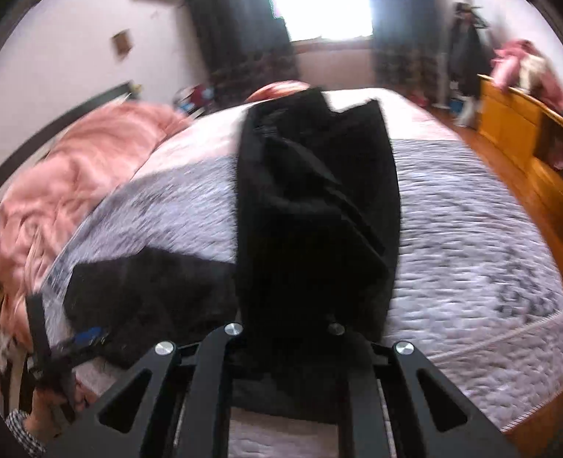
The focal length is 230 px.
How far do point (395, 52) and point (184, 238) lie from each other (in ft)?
10.000

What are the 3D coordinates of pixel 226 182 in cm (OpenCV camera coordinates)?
(-14.6, -12.5, 58.5)

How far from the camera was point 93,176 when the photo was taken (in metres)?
0.633

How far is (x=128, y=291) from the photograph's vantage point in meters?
0.347

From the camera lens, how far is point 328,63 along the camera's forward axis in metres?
2.222

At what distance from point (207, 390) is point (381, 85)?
314.2cm

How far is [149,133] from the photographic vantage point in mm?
1039

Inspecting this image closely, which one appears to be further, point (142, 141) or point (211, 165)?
point (142, 141)

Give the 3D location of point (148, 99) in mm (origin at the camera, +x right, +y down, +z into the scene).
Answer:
(-1291, -1255, 1659)

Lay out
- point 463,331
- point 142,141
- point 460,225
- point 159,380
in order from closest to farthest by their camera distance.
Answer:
point 159,380, point 463,331, point 460,225, point 142,141

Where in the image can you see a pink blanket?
[84,167]

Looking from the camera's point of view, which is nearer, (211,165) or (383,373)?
(383,373)

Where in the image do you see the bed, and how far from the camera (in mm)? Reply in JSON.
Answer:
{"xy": [466, 248], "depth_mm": 297}

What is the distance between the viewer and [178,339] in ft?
0.942

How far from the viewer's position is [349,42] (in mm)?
1970

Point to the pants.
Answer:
(316, 218)

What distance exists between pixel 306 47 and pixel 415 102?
1508mm

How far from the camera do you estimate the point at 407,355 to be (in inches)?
2.41

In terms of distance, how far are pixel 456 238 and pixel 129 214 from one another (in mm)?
828

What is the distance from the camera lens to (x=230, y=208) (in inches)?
19.50
